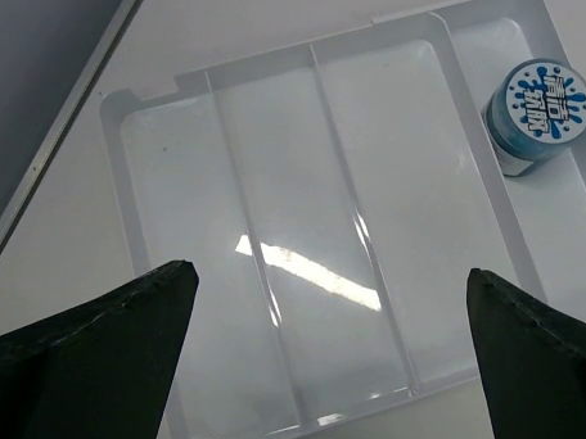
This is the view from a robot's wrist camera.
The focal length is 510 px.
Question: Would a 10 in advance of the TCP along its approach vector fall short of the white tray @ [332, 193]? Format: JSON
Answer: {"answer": false}

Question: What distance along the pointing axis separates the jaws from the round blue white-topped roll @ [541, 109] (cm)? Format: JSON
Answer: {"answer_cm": 18.7}

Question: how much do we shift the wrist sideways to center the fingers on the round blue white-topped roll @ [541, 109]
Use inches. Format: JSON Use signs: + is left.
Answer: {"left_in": -5.2}

